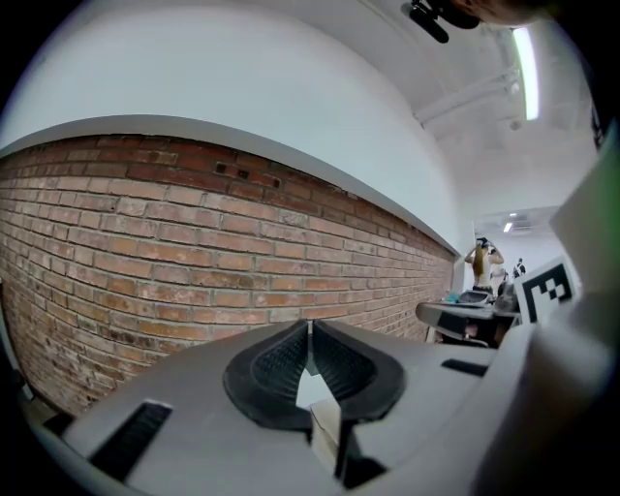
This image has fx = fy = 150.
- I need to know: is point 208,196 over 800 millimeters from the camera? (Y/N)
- N
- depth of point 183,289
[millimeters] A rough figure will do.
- 344 millimeters
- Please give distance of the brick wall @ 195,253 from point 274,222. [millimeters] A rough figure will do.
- 271 millimeters
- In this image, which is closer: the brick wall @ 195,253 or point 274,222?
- the brick wall @ 195,253
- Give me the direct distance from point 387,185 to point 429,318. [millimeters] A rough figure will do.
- 630 millimeters
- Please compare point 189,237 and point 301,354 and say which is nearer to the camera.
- point 301,354
